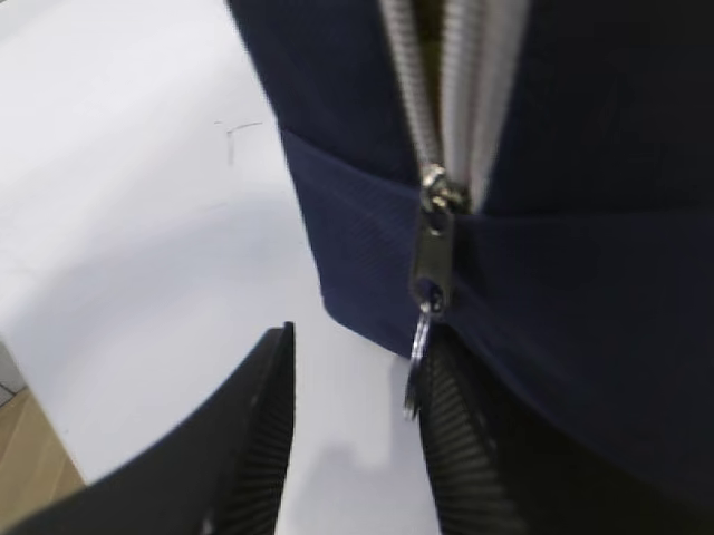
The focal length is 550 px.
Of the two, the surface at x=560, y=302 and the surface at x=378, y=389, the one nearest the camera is the surface at x=560, y=302.
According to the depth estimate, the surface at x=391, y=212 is one hundred nine millimetres from the camera.
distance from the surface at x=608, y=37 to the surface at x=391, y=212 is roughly fifty-five millimetres
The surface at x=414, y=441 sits one hundred seventy millimetres from the camera.
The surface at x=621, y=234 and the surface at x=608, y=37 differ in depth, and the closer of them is the surface at x=608, y=37.
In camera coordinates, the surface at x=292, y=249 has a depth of two hundred thirty-nine millimetres.
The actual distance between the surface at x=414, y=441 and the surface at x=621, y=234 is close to one hundred eight millimetres.
